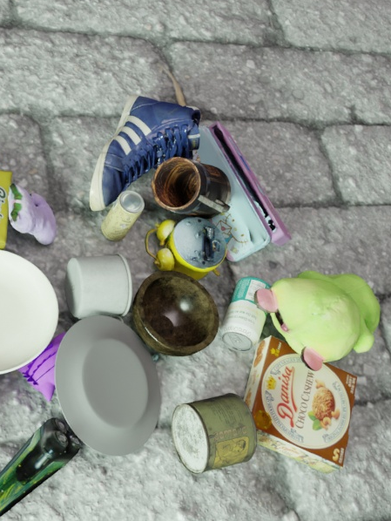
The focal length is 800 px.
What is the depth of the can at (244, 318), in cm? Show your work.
Edges: (257, 278), (235, 351)
Physical size ≈ 10.7 cm
Size in the image = √((257 − 235)² + (351 − 278)²) = 76 px
Depth = focal length × physical size ÷ size in the image = 800 × 10.7 ÷ 76 = 112.6 cm
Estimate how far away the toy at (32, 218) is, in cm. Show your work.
Edges: (8, 201), (56, 228)
Physical size ≈ 7.5 cm
Size in the image = √((56 − 8)² + (228 − 201)²) = 55 px
Depth = focal length × physical size ÷ size in the image = 800 × 7.5 ÷ 55 = 109.1 cm
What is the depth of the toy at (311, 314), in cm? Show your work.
Edges: (259, 307), (380, 308)
Physical size ≈ 16.9 cm
Size in the image = √((380 − 259)² + (308 − 307)²) = 121 px
Depth = focal length × physical size ÷ size in the image = 800 × 16.9 ÷ 121 = 111.7 cm
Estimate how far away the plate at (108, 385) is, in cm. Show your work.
Edges: (108, 316), (108, 455)
Physical size ≈ 17.4 cm
Size in the image = 455 − 316 = 139 px
Depth = focal length × physical size ÷ size in the image = 800 × 17.4 ÷ 139 = 100.1 cm
